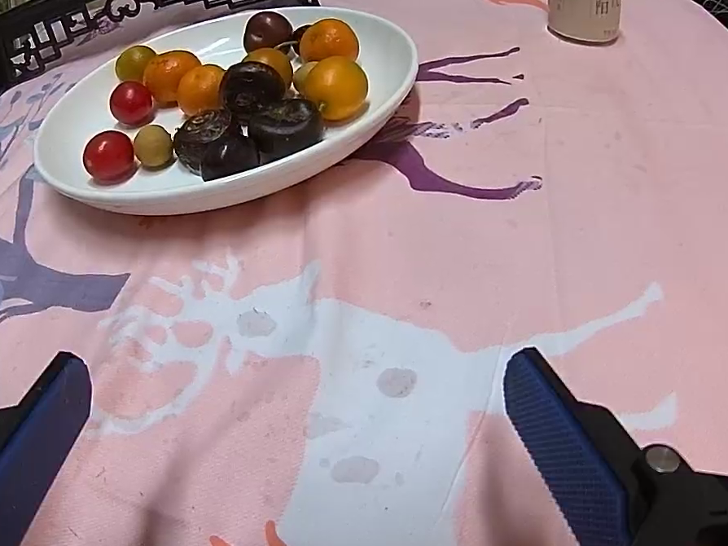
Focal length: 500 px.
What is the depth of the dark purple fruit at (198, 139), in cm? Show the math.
Real span ~ 3.9 cm
Edge pixels: (178, 161), (226, 111)
Span in the image = sqrt((226 - 178)**2 + (161 - 111)**2) = 69 px
Distance = focal length * real span / span in the image = 500 * 3.9 / 69 = 28.3 cm
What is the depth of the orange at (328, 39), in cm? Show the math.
Real span ~ 3.8 cm
Edge pixels: (301, 40), (357, 38)
Span in the image = sqrt((357 - 301)**2 + (40 - 38)**2) = 56 px
Distance = focal length * real span / span in the image = 500 * 3.8 / 56 = 33.9 cm
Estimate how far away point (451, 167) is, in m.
0.255
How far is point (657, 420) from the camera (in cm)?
13.0
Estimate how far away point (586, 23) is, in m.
0.332
